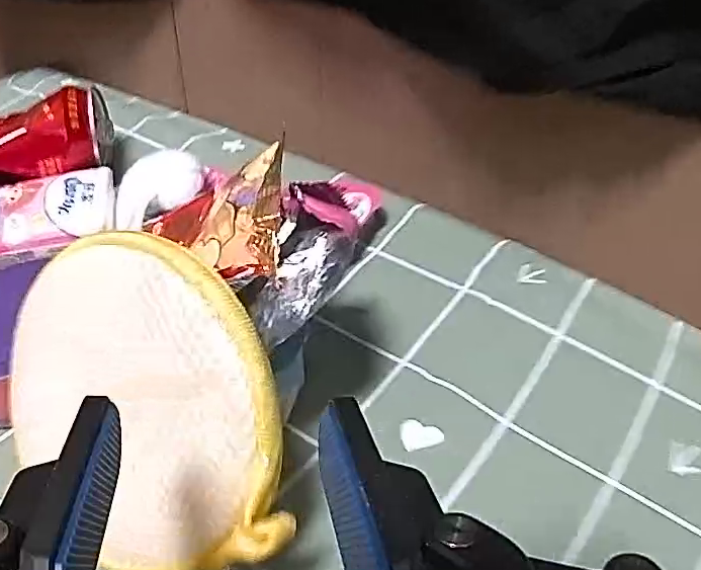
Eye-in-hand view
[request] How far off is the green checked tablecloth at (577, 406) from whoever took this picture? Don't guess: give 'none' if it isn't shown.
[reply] Approx. 23.4 cm
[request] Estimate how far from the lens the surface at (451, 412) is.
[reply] Approx. 23.3 cm
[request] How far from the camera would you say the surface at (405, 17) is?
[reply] Approx. 25.1 cm
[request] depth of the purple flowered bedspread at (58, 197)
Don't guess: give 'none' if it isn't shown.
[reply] none
